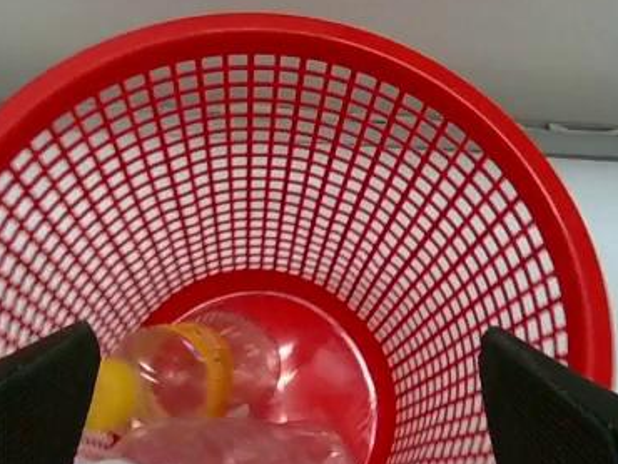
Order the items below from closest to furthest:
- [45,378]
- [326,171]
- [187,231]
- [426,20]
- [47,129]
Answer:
[45,378] → [47,129] → [326,171] → [187,231] → [426,20]

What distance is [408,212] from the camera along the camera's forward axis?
0.360 m

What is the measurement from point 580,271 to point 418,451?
5.72 inches

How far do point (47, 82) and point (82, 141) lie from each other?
0.031 meters

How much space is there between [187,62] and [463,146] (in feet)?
0.437

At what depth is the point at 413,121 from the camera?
332 mm

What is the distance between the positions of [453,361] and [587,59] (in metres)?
0.283

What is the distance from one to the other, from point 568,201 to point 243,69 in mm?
155

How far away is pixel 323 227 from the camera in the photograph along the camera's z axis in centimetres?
40.1

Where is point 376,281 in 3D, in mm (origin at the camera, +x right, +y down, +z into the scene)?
(41, 30, 399)

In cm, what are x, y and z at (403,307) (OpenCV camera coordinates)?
(5.6, 4.5, 38.7)

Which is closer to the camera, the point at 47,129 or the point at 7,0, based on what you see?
the point at 47,129

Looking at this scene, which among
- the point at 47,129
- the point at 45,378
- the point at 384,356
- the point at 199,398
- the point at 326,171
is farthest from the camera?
the point at 384,356

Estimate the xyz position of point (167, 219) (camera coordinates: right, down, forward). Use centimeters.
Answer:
(-8.1, -0.7, 38.0)

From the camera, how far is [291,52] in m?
0.298

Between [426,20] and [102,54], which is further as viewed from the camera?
[426,20]

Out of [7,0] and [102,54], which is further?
[7,0]

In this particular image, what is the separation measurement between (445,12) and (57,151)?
280mm

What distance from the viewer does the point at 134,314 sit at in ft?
1.317

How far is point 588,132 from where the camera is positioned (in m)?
0.563

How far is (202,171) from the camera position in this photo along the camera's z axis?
0.363 metres

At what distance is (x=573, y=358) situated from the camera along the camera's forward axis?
24.5cm

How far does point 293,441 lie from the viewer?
344 mm
